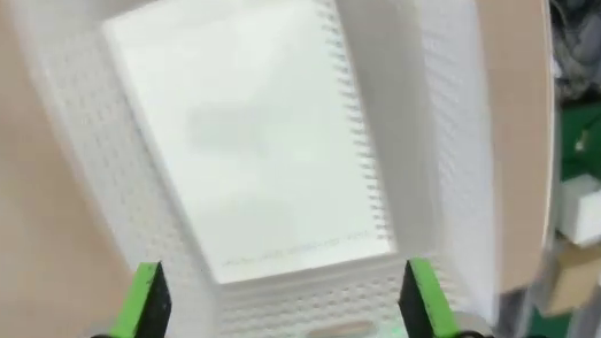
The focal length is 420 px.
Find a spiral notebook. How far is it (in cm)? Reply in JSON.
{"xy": [238, 78], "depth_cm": 25.8}
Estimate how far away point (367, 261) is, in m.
0.313
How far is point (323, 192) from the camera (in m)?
0.290
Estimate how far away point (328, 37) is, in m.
0.248
